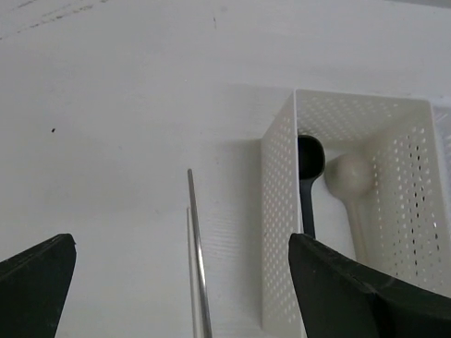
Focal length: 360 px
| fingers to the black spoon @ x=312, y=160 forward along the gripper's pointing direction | 17.5 centimeters |
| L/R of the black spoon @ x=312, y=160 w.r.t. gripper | right |
